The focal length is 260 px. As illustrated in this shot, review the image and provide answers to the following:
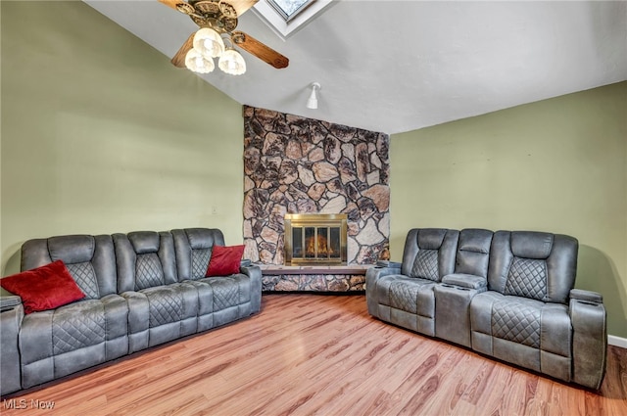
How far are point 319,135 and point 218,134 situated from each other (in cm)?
155

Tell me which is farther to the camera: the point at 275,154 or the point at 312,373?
the point at 275,154

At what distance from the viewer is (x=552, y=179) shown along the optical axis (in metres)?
2.86

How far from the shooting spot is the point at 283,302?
3719 mm

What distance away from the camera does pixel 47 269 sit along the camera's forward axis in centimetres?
229

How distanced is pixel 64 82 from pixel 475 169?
4.76 m

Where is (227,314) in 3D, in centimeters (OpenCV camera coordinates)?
(-96, 120, 298)

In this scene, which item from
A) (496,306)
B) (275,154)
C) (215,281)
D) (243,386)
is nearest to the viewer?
(243,386)

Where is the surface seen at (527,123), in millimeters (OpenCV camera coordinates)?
(2449, -964, 3031)

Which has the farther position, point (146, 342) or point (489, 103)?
point (489, 103)

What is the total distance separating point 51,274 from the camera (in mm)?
2273

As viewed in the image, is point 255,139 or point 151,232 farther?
point 255,139

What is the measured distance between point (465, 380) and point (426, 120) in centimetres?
309

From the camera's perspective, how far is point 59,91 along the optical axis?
2.68 meters

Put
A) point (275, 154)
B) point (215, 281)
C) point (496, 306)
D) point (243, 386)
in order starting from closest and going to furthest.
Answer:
point (243, 386) < point (496, 306) < point (215, 281) < point (275, 154)

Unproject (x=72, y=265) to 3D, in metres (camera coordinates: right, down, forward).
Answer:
(-2.30, 0.55, 2.53)

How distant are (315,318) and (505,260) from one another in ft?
7.09

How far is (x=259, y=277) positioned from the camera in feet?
11.1

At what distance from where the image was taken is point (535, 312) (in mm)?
2146

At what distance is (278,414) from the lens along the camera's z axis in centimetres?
169

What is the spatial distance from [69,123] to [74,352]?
7.21 ft

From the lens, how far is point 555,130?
9.34ft

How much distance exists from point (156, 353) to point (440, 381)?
8.00ft
